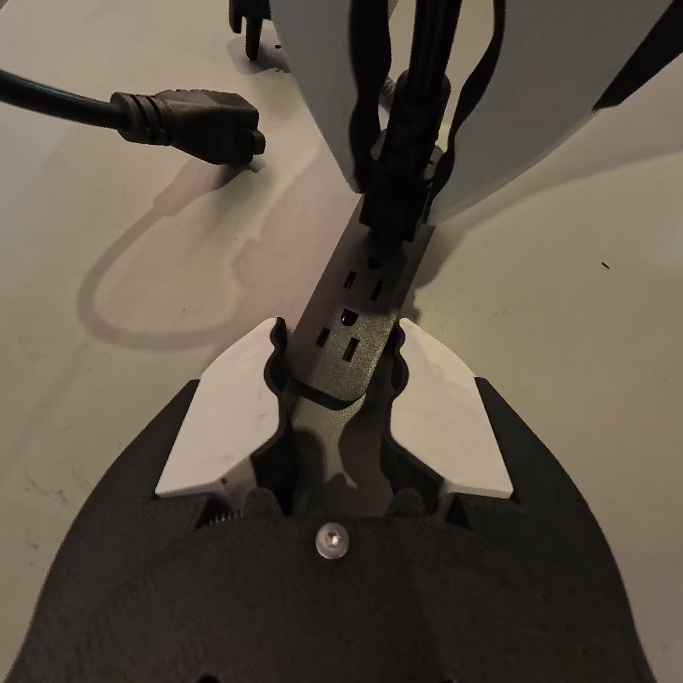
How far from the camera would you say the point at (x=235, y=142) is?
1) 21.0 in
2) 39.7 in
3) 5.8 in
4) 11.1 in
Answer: 3
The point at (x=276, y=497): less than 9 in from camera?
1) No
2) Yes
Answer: 2
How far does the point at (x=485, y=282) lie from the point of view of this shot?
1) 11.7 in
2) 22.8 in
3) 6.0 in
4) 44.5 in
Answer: 3
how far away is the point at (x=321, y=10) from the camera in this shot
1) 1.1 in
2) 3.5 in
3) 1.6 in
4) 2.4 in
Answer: 4
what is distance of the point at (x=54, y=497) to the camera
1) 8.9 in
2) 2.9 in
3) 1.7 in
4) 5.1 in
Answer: 4
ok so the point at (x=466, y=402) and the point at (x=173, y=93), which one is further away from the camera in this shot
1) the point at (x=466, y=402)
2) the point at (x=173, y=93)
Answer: 2
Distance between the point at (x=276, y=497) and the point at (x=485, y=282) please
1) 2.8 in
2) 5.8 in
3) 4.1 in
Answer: 2
